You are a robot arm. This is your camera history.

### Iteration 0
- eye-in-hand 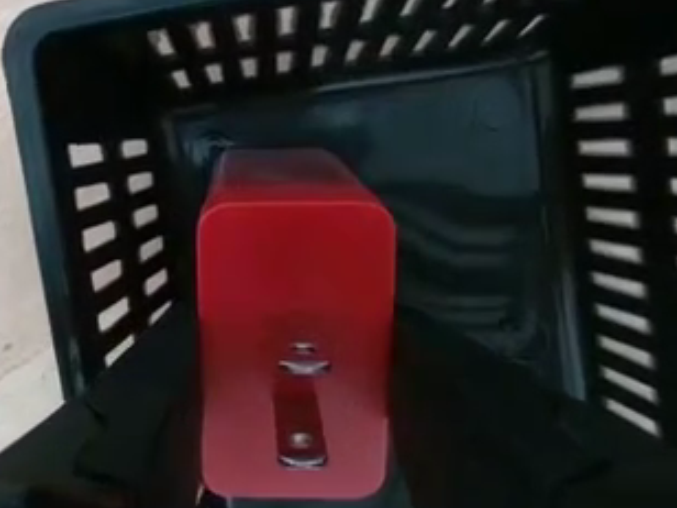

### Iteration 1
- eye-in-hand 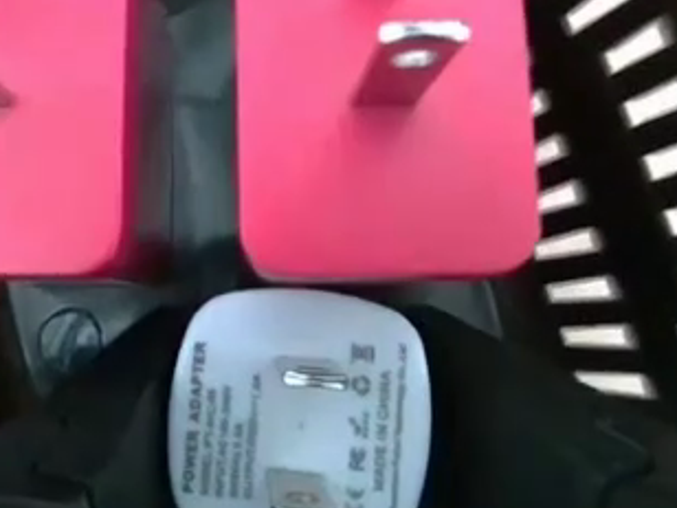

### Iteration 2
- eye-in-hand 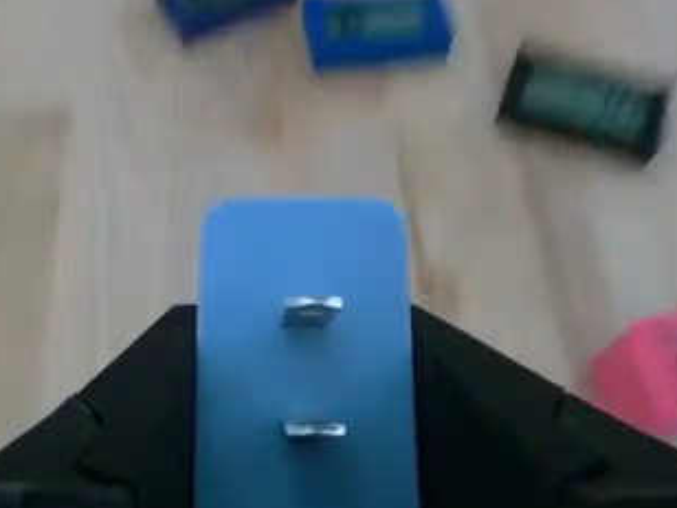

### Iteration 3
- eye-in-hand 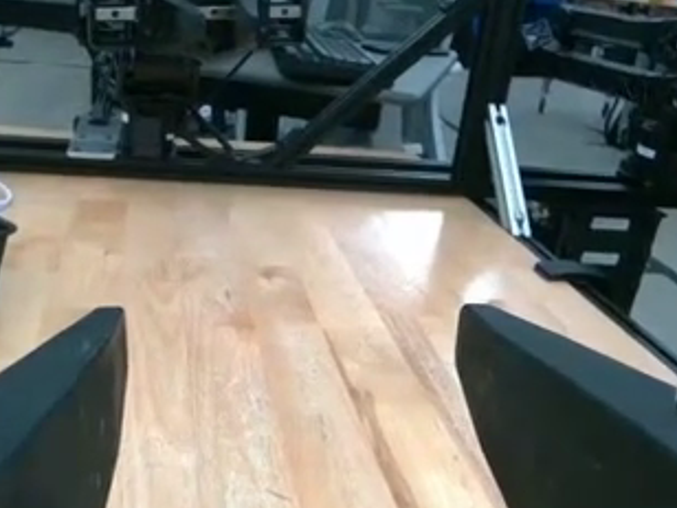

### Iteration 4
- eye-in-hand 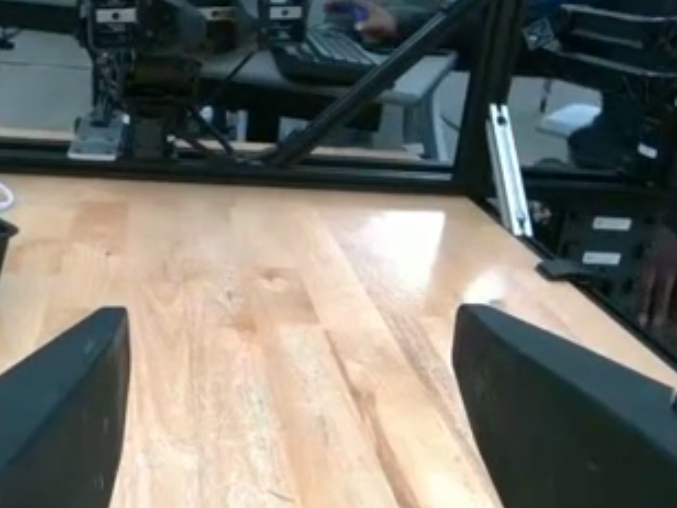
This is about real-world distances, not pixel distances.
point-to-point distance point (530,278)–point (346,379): 25.4 cm.
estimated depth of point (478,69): 78.8 cm.
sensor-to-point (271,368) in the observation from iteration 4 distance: 44.5 cm.
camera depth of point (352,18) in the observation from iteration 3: 184.5 cm.
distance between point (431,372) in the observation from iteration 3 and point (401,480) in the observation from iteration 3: 11.2 cm.
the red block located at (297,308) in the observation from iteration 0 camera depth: 10.0 cm.
